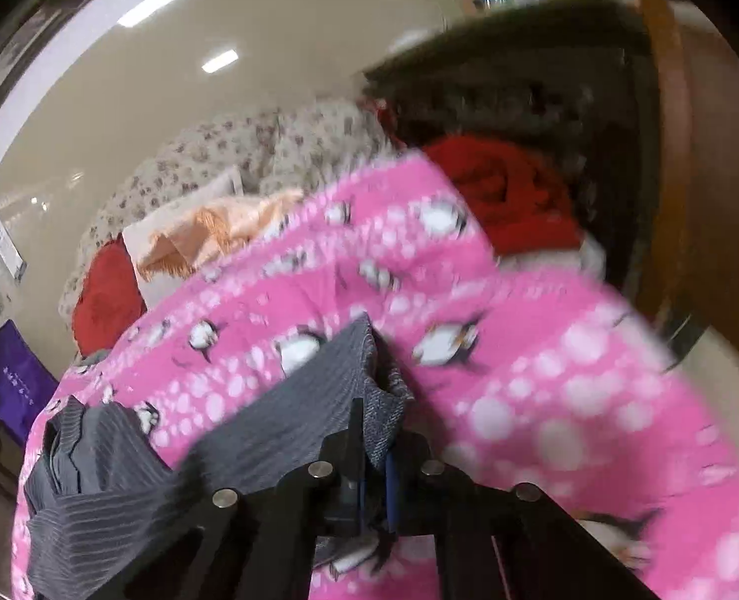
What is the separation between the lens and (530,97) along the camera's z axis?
37.6 centimetres

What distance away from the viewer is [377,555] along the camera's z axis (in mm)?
104

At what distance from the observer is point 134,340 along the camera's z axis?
0.359 m

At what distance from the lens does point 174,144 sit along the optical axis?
693mm

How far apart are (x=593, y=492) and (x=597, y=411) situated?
0.036 m

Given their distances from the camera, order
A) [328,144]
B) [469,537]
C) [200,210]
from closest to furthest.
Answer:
[469,537], [200,210], [328,144]

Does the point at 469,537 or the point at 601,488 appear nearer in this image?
the point at 469,537

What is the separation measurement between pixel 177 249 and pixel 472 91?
0.689 m

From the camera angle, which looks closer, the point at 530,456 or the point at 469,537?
the point at 469,537

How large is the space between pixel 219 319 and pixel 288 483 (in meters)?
0.253

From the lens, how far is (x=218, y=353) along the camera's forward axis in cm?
25.1

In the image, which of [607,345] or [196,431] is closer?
[607,345]

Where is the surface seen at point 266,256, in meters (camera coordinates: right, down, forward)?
(-0.124, -0.054, 0.357)

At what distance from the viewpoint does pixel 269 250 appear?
0.376m

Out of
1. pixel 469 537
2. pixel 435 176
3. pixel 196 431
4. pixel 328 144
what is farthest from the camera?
pixel 328 144

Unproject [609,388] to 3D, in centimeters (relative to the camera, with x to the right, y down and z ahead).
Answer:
(10.7, 3.6, 10.2)

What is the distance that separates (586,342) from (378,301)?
0.548 feet

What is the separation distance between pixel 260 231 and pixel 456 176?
1.147 feet

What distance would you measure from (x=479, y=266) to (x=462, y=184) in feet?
0.430

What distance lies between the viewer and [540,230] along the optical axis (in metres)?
0.318

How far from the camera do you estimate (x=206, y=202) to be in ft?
2.152

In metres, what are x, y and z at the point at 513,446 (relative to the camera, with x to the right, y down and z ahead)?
(0.062, 0.061, 0.110)

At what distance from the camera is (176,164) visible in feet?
2.307
